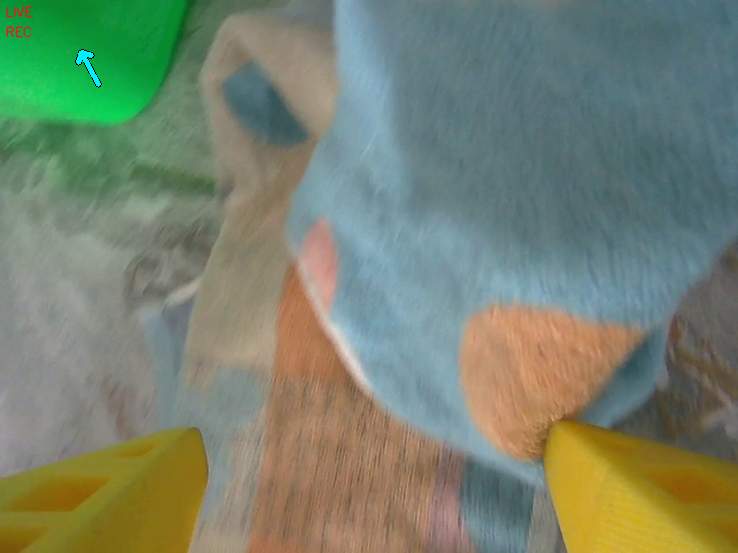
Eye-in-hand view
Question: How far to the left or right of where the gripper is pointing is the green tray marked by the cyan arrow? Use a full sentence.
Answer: The left/right displacement of the green tray marked by the cyan arrow relative to the tool tip is 131mm to the left.

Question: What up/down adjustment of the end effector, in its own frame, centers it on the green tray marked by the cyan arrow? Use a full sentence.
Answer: The up/down move of the end effector in its own frame that lines it up with the green tray marked by the cyan arrow is 78mm up.

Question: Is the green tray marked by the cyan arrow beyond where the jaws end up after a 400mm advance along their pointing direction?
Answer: No

